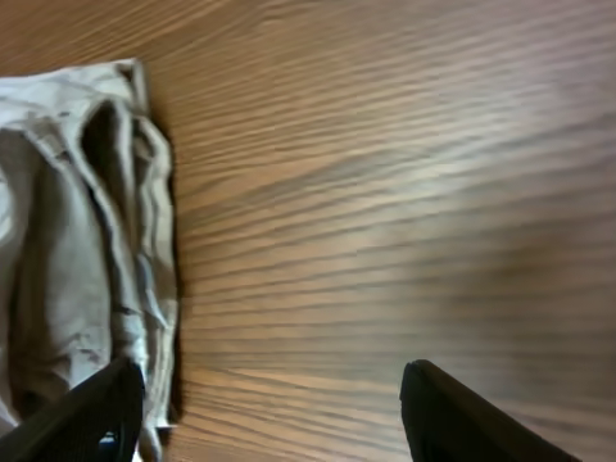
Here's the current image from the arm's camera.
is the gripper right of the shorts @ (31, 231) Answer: yes
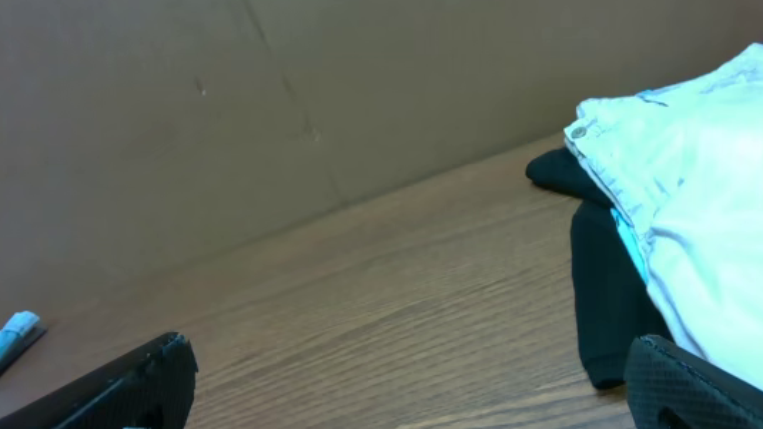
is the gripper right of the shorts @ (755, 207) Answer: no
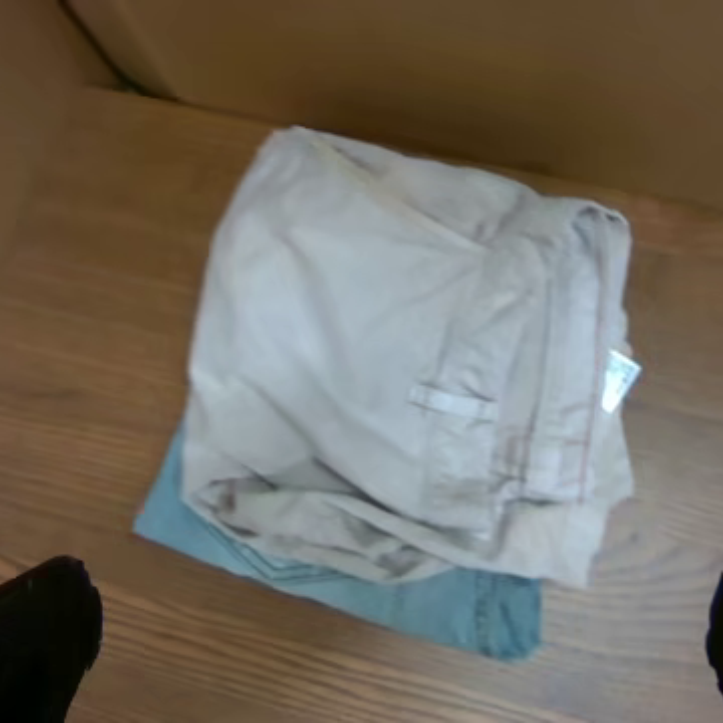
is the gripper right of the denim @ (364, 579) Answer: yes
